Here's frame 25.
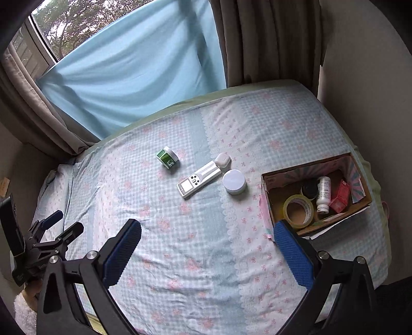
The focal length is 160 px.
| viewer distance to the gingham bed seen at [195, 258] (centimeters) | 42.7 |
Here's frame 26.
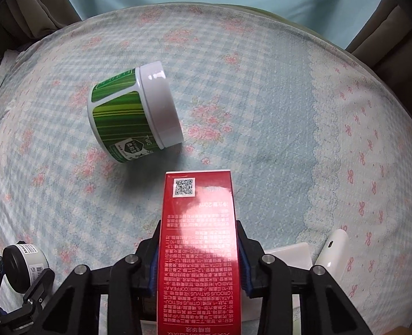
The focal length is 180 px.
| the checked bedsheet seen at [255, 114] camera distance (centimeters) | 16.2 |
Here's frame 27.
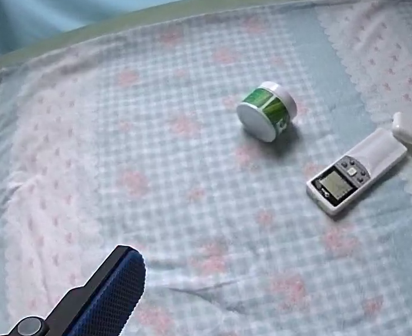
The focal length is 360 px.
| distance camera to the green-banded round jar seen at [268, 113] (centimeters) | 47.3 |
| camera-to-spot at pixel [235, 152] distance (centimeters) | 52.0 |
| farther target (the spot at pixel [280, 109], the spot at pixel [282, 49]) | spot at pixel [282, 49] |
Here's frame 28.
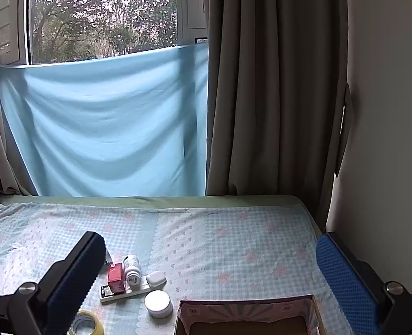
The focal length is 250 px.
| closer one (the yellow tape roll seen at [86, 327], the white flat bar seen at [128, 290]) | yellow tape roll |
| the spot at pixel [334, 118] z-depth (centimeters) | 86.1 |
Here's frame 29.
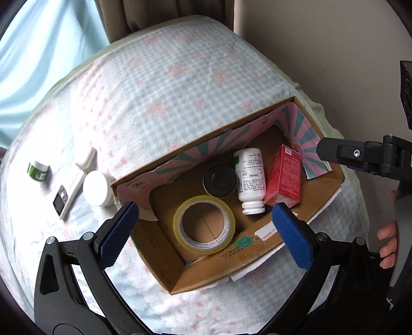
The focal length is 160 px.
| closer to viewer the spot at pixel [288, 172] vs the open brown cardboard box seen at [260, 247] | open brown cardboard box seen at [260, 247] |
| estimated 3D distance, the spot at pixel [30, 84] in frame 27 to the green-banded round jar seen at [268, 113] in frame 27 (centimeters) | 48.3 |
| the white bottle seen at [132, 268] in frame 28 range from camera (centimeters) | 66.4 |
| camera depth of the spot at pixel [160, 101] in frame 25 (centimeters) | 97.1 |
